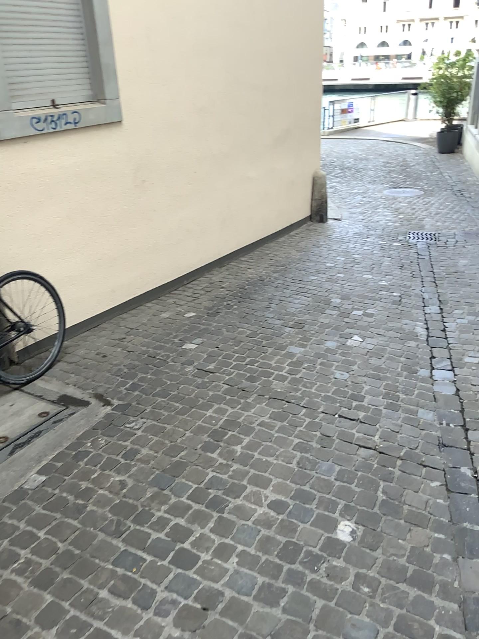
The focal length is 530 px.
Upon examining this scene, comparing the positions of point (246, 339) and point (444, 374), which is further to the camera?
point (246, 339)

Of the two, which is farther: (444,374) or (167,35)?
(167,35)

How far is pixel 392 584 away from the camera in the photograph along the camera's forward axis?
6.05ft

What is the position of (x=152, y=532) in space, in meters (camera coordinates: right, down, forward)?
(-0.34, 0.86, 2.08)

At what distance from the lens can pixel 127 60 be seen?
3.84m

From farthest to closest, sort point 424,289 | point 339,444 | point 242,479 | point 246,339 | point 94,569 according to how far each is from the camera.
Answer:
1. point 424,289
2. point 246,339
3. point 339,444
4. point 242,479
5. point 94,569

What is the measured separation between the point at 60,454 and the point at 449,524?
5.80ft

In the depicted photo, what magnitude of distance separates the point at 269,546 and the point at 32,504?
1015 mm

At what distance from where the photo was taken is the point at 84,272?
3.86 metres

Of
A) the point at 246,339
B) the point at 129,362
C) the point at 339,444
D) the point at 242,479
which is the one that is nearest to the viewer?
the point at 242,479

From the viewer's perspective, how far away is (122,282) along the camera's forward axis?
4254 millimetres

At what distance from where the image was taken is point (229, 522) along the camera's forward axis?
213 centimetres

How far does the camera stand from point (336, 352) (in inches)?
142

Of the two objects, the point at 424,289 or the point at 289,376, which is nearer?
the point at 289,376

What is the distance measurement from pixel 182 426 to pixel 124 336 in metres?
1.26

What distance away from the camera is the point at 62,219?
358cm

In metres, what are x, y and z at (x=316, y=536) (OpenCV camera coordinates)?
(0.30, 0.86, 2.05)

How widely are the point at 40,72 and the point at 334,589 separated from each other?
3.24 metres

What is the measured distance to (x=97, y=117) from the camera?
368cm

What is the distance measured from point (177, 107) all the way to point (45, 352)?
235 centimetres

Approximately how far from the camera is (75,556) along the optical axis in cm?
197

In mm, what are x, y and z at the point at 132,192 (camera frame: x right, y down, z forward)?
(-833, -943, 4164)

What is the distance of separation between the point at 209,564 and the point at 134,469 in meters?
0.66
